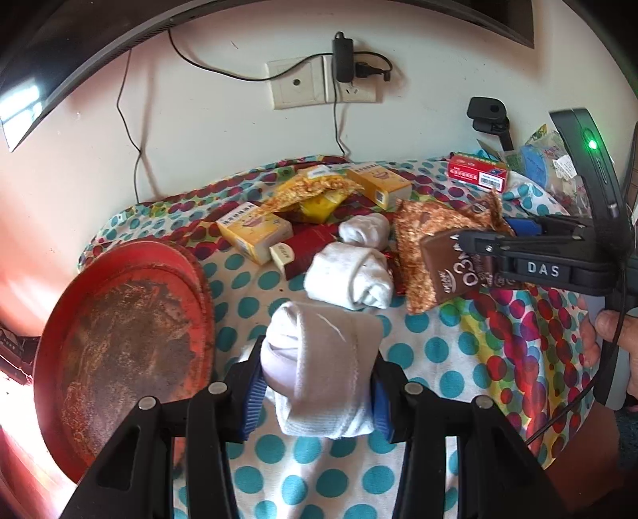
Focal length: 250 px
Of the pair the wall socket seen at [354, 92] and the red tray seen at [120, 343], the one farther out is the wall socket.
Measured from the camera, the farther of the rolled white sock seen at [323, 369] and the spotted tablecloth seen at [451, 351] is the spotted tablecloth.
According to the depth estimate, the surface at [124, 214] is 375 mm from the camera.
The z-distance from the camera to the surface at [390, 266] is 228 mm.
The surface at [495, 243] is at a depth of 143 mm.
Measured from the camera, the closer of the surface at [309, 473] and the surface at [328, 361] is the surface at [328, 361].
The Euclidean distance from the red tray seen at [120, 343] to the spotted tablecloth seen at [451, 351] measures 355 mm.
